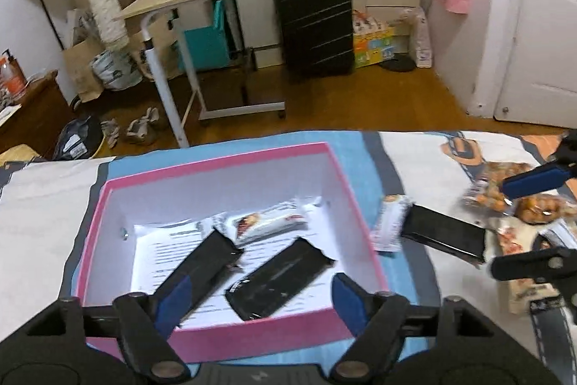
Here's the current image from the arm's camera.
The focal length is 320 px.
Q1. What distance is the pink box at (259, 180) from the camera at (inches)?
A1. 16.0 inches

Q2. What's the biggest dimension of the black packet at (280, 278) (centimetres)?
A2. 12.8 centimetres

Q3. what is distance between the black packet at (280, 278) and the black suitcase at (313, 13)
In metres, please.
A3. 1.324 metres

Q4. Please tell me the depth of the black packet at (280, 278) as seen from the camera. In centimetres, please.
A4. 36.9 centimetres

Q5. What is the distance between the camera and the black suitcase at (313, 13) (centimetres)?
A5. 124.0 centimetres

